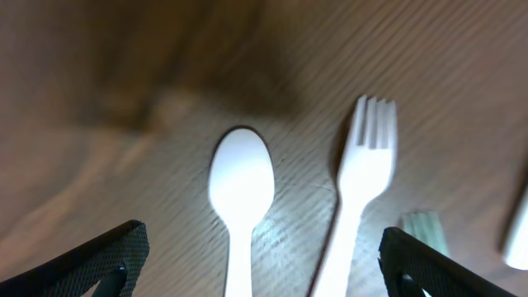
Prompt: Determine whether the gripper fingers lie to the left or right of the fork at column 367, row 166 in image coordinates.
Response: Left.

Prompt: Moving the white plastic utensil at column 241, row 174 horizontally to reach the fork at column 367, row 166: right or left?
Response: Right.

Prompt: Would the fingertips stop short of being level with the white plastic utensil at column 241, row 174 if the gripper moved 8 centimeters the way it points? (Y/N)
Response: N.

